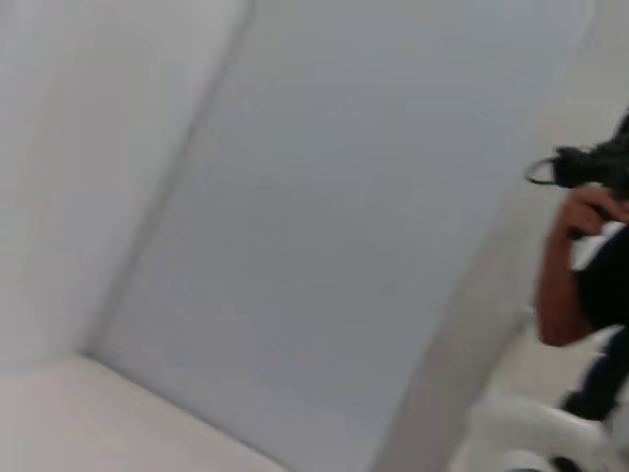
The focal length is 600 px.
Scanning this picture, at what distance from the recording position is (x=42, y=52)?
47.9cm

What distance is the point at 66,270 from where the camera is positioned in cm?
69.4

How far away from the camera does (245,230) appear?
75.1cm

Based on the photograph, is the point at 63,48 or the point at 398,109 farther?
the point at 398,109

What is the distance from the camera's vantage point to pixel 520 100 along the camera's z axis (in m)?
0.711

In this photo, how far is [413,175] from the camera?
2.384ft

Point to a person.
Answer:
(575,280)

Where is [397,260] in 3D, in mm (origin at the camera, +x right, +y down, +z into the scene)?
(109, 26, 729)

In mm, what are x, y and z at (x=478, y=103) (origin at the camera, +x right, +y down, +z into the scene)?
(202, -161, 716)

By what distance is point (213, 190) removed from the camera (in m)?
0.755

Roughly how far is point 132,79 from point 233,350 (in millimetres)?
345

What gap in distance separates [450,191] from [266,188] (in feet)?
0.737

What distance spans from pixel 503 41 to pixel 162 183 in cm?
44.7

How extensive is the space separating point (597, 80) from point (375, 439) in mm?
910

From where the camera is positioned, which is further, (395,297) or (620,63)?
(620,63)

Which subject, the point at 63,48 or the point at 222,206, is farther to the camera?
the point at 222,206

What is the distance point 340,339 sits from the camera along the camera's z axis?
738mm

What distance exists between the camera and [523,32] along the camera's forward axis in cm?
70.4
